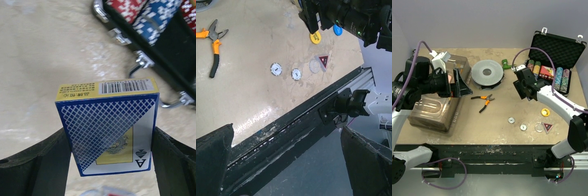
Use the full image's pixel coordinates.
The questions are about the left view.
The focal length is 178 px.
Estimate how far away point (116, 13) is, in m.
0.21
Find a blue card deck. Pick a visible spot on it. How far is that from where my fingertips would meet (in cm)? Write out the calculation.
Where the fingertips would meet: pixel (112, 131), depth ≈ 14.8 cm
Blue card deck: pixel (108, 122), depth ≈ 11.6 cm
Forward = object depth − fingertip depth = 11.6 − 14.8 = -3.2 cm
Right of the fingertips ≈ -0.3 cm
Down from the fingertips ≈ -1.2 cm
Straight-line distance = √(forward² + right² + down²) = √((-3.2)² + (-0.3)² + (-1.2)²) = 3.4 cm
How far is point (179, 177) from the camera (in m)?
0.08
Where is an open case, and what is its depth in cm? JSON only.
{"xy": [179, 57], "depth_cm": 29.3}
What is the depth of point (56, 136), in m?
0.11
